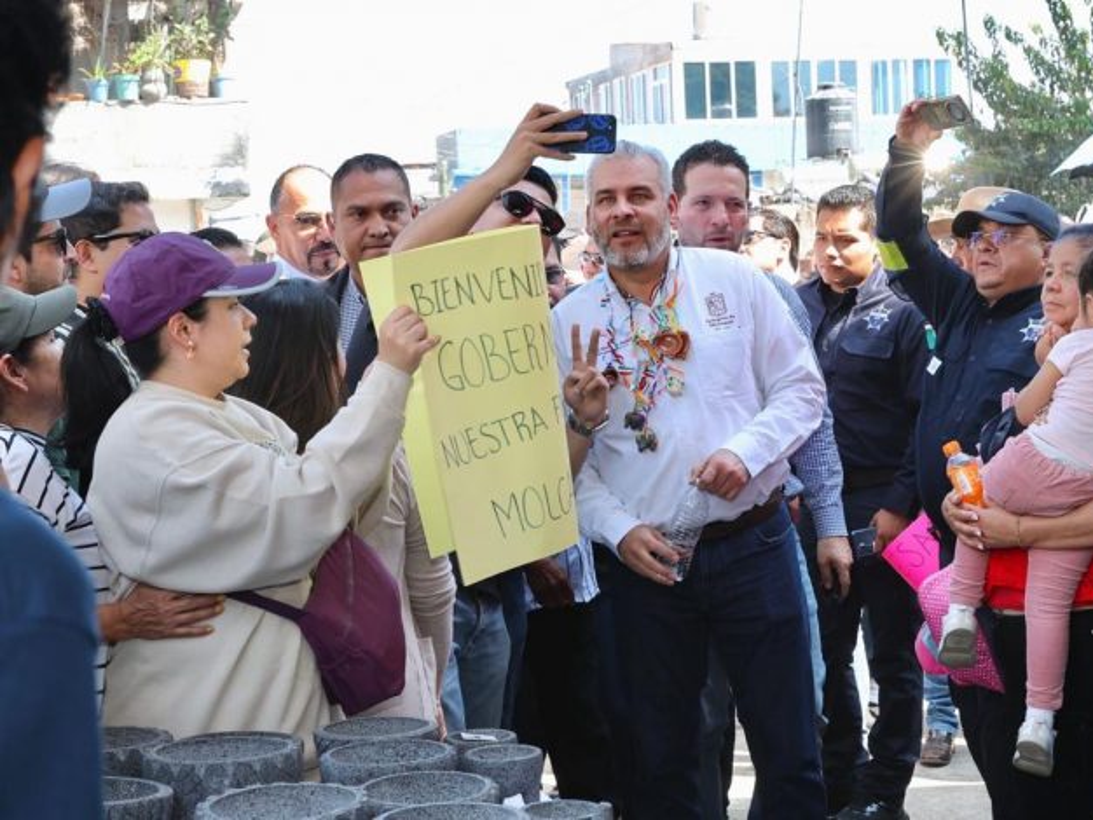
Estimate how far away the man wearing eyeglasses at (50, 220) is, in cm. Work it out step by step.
Endpoints: (69, 181), (31, 295)
Real span ≈ 34.2 cm
Apparent span = sqrt((69 - 31)^2 + (295 - 181)^2) = 120 px
Focal length ≈ 1670 px
Distance from the camera = focal length * real span / apparent span = 1670 * 34.2 / 120 = 476.0 cm
